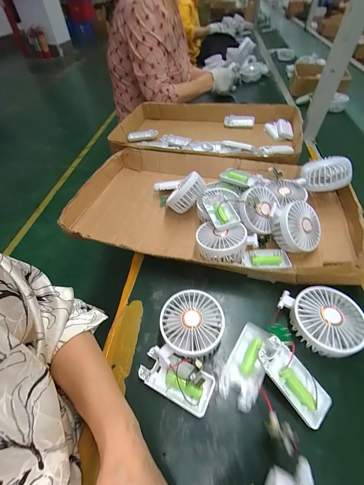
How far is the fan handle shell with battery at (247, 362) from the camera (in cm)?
29.7
